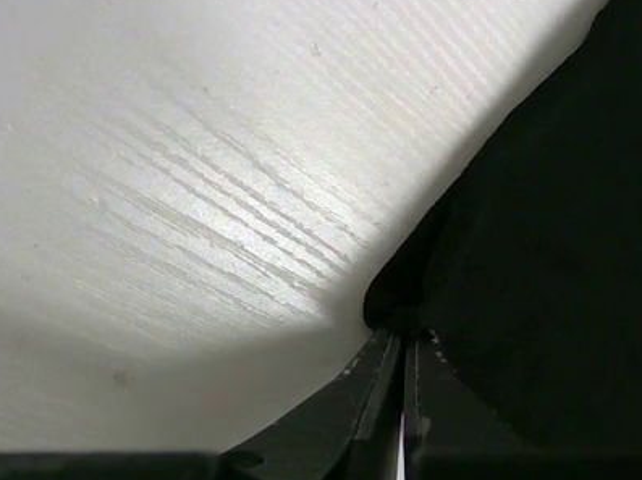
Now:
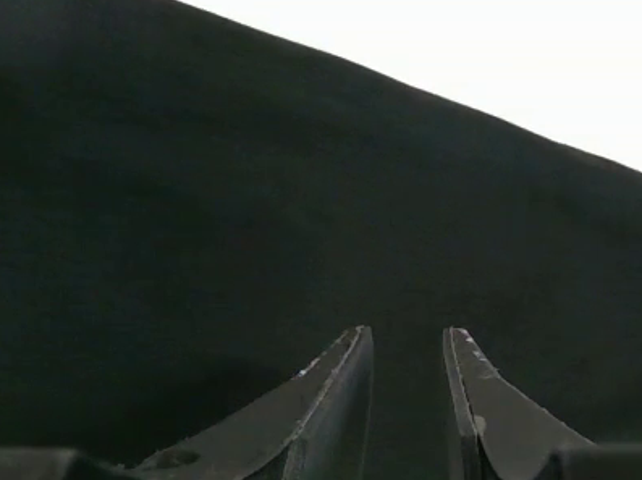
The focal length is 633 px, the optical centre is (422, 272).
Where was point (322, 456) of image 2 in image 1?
on the gripper
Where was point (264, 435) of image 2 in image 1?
on the gripper
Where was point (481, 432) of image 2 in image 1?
on the gripper
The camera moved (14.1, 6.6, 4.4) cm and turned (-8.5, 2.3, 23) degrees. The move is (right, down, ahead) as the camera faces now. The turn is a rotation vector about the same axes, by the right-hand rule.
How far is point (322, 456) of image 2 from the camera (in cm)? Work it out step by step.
Same point in image 1: it moves with the camera, so can't triangulate
Depth ≈ 9.6 cm
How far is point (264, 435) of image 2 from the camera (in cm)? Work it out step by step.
Same point in image 1: it moves with the camera, so can't triangulate
Depth ≈ 8.3 cm
